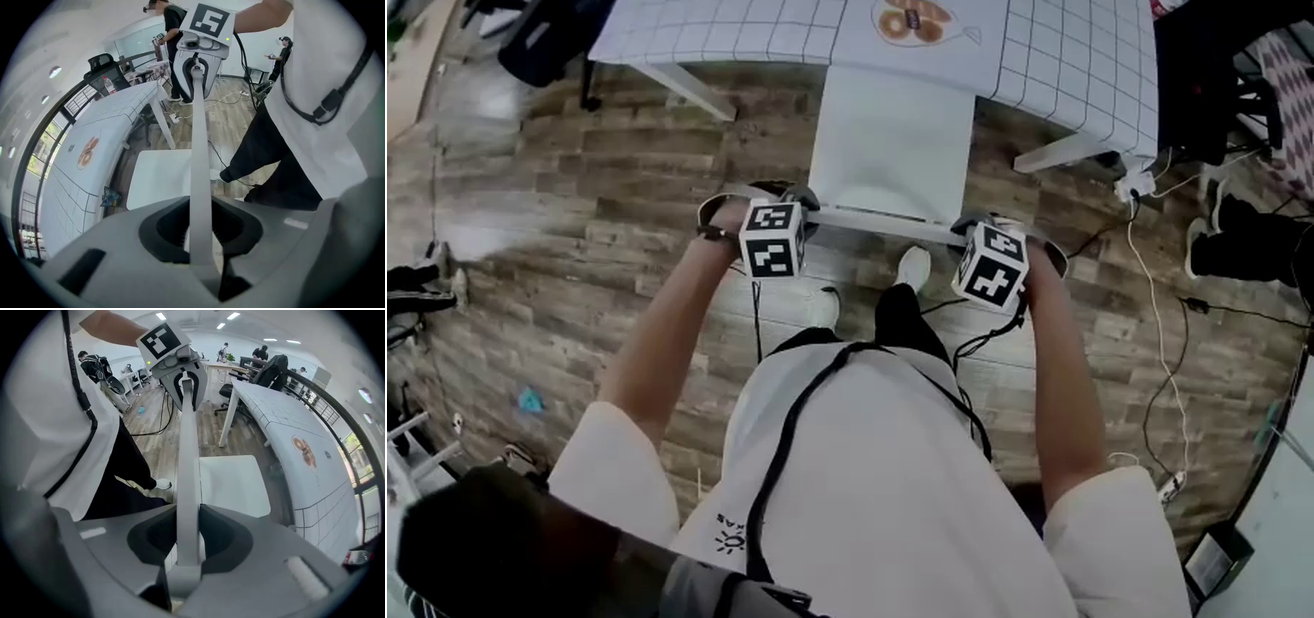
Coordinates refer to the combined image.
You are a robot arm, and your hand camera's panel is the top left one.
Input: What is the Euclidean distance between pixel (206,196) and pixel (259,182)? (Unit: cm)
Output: 106.1 cm
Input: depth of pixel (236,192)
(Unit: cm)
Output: 81.5 cm
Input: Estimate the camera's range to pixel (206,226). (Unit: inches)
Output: 2.7 in
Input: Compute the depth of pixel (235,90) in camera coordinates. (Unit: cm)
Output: 191.0 cm
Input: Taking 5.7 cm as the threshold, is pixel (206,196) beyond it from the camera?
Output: Yes
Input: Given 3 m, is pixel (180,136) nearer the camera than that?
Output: Yes
